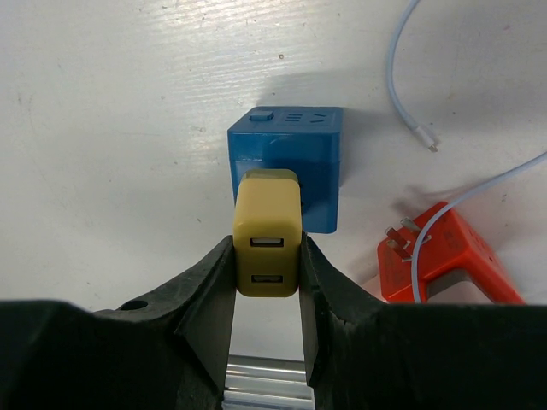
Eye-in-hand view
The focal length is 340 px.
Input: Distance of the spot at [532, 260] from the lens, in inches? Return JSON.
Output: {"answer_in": 9}
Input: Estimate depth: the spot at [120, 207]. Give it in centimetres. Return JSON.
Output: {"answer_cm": 29}
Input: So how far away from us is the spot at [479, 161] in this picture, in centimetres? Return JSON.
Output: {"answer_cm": 21}
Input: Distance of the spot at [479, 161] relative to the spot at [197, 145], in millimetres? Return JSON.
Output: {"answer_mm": 191}
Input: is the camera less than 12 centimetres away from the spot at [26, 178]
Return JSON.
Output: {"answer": false}
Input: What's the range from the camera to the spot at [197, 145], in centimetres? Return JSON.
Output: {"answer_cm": 24}
